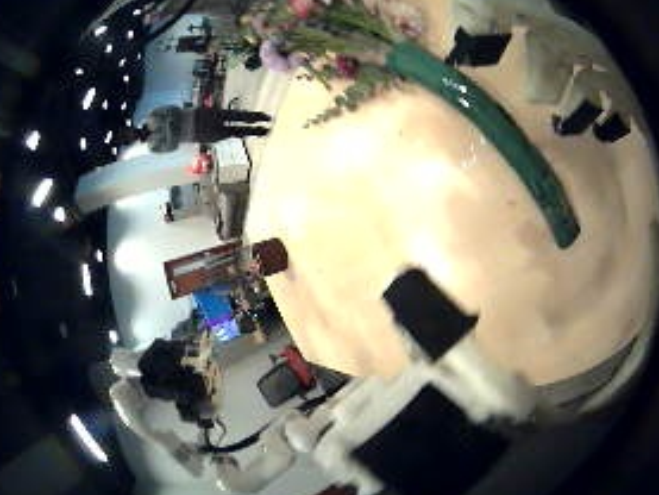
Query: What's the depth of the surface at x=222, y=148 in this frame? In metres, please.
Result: Looks like 2.426 m.
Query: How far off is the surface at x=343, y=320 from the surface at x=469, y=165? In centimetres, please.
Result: Around 41.5 cm.
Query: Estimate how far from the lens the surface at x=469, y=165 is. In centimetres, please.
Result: I'd estimate 15.4 cm.
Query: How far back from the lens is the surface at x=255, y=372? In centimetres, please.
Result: Looks like 211.8 cm.
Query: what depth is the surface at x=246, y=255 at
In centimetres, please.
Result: Somewhere near 52.7 cm.
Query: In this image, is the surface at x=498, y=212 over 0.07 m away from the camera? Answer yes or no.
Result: yes
